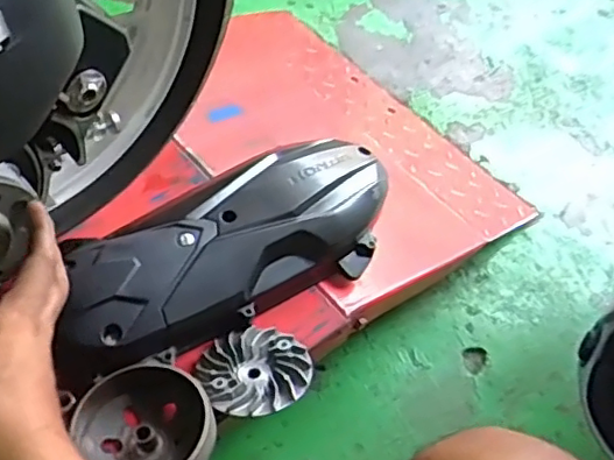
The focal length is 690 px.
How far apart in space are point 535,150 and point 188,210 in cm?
62.7

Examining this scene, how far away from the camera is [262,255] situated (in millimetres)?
707

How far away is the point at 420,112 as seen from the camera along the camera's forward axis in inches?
46.04

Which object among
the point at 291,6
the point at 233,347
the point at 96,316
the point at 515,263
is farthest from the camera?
the point at 291,6

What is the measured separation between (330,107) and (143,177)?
370 mm

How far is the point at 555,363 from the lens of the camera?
3.007ft

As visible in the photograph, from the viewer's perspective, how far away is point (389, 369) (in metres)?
0.89

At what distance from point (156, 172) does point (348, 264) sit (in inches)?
10.03

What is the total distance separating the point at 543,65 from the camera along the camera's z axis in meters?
1.24

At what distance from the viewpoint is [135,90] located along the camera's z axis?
66.5 centimetres

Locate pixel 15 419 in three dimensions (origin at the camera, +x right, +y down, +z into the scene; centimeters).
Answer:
(-15.4, 10.1, 34.2)

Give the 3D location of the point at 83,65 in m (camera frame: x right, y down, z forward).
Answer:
(-0.150, -0.111, 0.451)

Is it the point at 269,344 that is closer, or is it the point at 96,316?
the point at 96,316

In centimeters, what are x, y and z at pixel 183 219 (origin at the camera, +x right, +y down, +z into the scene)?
(-12.8, -1.1, 69.8)

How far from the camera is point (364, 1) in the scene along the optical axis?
132.3 centimetres

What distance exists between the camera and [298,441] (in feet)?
2.67

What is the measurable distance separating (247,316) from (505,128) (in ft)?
2.04

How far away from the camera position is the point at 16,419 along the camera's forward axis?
342 millimetres

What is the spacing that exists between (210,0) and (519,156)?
0.63 metres

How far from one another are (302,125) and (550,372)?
466 mm

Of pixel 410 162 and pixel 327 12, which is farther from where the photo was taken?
pixel 327 12

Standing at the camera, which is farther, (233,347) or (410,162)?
(410,162)

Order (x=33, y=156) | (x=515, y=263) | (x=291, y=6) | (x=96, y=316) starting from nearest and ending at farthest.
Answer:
(x=33, y=156), (x=96, y=316), (x=515, y=263), (x=291, y=6)
